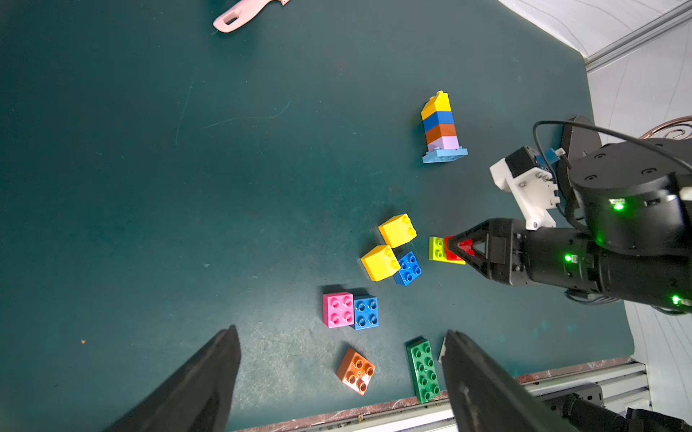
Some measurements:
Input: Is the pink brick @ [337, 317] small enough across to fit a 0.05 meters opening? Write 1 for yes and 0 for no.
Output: 1
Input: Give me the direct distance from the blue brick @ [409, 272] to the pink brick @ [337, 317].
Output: Approx. 0.108 meters.
